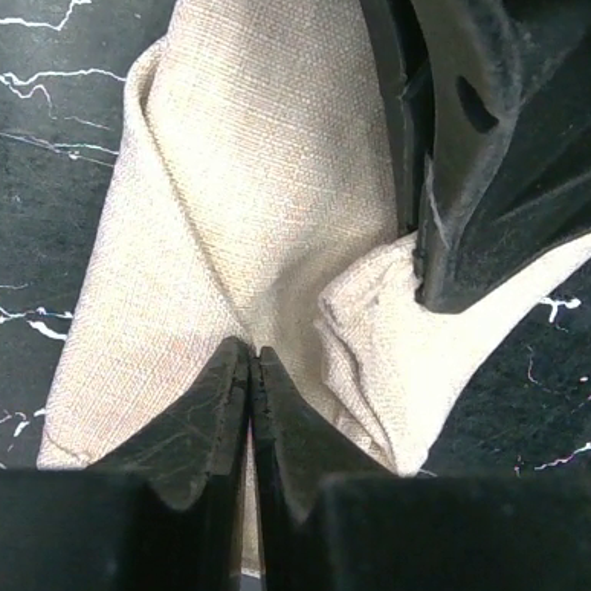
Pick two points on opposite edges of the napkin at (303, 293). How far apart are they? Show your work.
Actual size ≈ 10.1 cm
Edge pixels: (123, 139), (447, 416)
Size in pixels = √((447 - 123)² + (416 - 139)²) = 426 px
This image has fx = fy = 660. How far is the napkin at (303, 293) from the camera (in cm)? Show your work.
Depth = focal length × actual size / size in pixels = 660 × 10.1 / 426 = 15.6 cm
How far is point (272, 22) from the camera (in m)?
0.137
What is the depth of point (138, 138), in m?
0.139
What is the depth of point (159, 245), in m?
0.144
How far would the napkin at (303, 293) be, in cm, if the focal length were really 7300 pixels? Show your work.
Depth = focal length × actual size / size in pixels = 7300 × 10.1 / 426 = 173.1 cm
